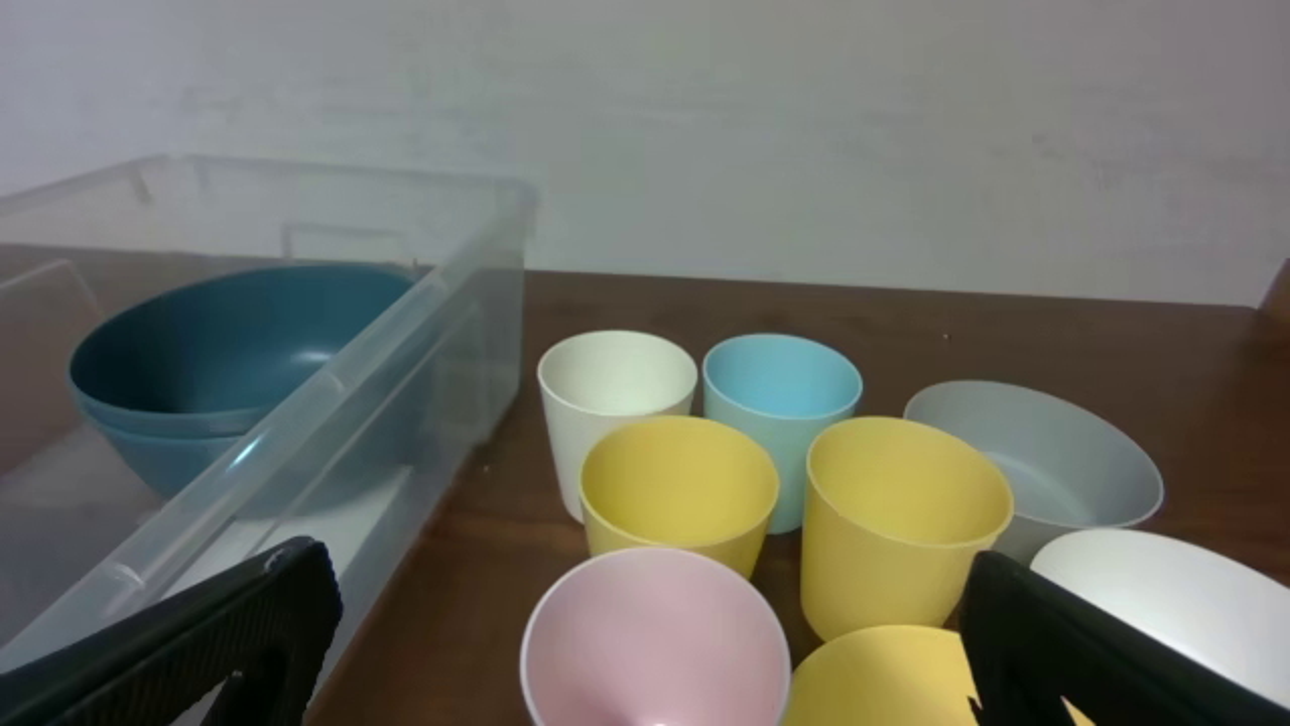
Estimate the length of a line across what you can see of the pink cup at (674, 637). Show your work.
Actual size ≈ 7.4 cm
Edges: (525, 637), (783, 637)
Size in pixels = 783 - 525 = 258 px
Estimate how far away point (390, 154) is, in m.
0.570
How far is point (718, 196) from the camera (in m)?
0.572
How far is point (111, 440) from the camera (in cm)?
28.1
